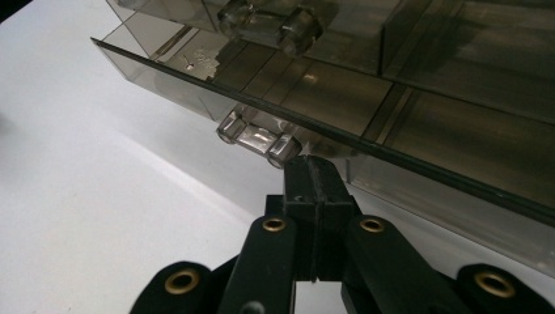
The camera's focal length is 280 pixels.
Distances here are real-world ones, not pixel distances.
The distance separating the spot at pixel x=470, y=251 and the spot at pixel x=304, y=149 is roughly 7.9 centimetres.
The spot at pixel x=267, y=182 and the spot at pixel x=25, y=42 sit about 37.3 centimetres from each other.
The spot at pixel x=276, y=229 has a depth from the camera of 6.7 centimetres.
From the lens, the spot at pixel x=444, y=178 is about 6.7 centimetres away.
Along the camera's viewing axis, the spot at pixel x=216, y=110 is 12.7 centimetres out.
